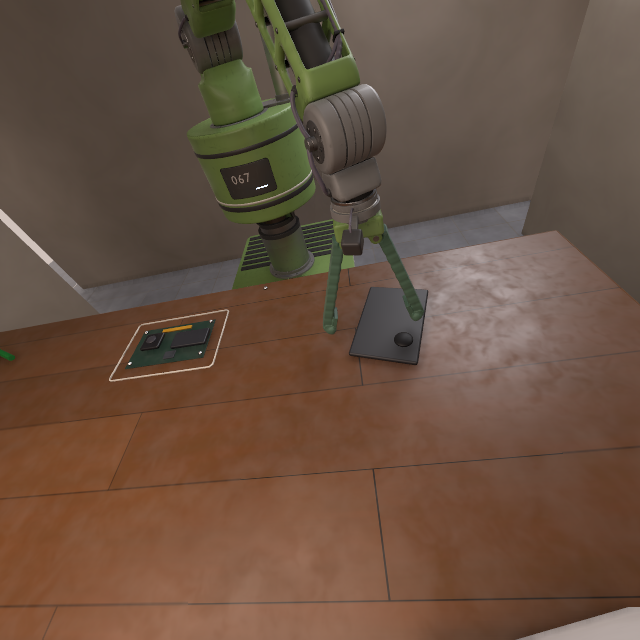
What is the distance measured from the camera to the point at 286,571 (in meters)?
0.374

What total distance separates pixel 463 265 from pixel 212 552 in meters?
0.713

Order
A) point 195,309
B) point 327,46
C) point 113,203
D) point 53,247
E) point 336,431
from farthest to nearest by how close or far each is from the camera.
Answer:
point 53,247 → point 113,203 → point 195,309 → point 336,431 → point 327,46

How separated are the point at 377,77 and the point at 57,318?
2.457 meters

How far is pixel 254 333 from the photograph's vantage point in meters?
0.684

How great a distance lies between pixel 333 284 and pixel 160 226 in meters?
2.210

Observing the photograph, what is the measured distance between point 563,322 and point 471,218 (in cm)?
185.3

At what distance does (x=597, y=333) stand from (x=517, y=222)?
5.951ft

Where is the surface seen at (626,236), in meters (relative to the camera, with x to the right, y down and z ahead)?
(1.203, -0.328, 1.165)

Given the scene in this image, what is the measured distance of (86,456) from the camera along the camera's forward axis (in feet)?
1.819

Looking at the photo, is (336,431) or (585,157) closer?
(336,431)

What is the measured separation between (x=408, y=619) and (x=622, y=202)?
5.179 ft

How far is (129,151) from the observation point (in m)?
1.861

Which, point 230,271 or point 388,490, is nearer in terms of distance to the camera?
point 388,490

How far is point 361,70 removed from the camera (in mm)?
1591

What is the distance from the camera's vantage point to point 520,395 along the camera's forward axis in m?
0.460

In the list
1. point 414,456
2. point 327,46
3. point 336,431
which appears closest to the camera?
point 327,46

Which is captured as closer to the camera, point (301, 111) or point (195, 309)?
point (301, 111)

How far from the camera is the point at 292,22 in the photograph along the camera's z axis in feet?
1.037

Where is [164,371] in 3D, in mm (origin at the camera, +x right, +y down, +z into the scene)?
(-347, 115, 663)

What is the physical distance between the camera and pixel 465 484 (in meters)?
0.396

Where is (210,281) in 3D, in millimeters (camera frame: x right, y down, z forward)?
(-843, -296, 2285)

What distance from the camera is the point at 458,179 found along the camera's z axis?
200.0 cm
